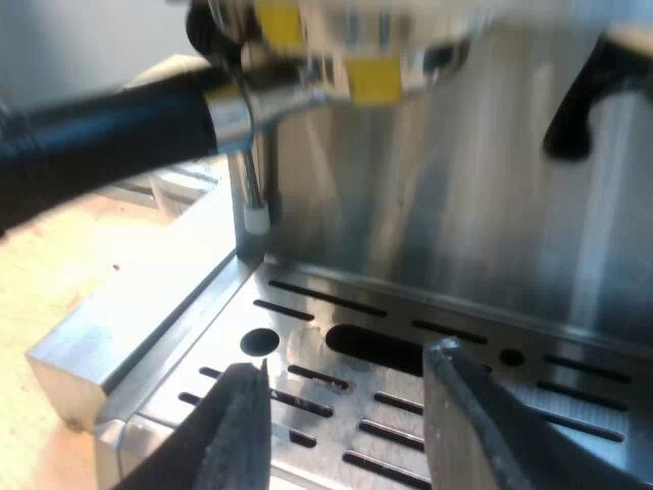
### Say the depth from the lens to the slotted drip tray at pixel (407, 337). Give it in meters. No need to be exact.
About 0.29m.

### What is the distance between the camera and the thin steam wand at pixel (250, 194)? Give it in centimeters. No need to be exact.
About 32cm.

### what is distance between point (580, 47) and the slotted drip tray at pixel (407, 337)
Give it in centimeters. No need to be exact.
About 14cm.

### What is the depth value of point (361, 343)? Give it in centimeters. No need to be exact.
About 29cm.

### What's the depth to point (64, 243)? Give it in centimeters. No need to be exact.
About 47cm.

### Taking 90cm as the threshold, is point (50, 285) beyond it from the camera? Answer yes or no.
No.

